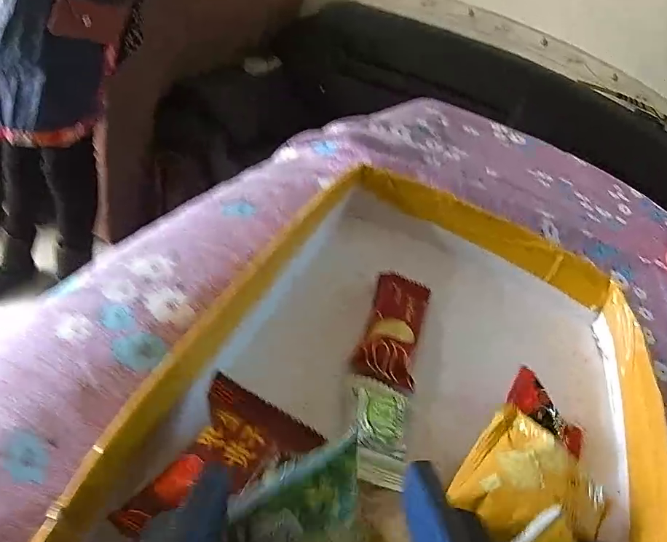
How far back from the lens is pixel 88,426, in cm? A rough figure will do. Close to 15 cm.
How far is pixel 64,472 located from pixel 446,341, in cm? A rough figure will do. ~21 cm
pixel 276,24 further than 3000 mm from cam nope
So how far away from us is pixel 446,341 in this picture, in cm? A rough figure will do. 25 cm, roughly.
